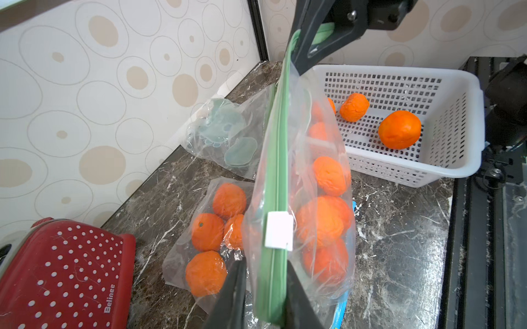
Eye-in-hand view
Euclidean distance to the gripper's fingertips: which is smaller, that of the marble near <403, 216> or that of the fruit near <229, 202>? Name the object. the fruit
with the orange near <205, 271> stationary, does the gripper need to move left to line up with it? yes
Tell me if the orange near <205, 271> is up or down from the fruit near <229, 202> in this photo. down
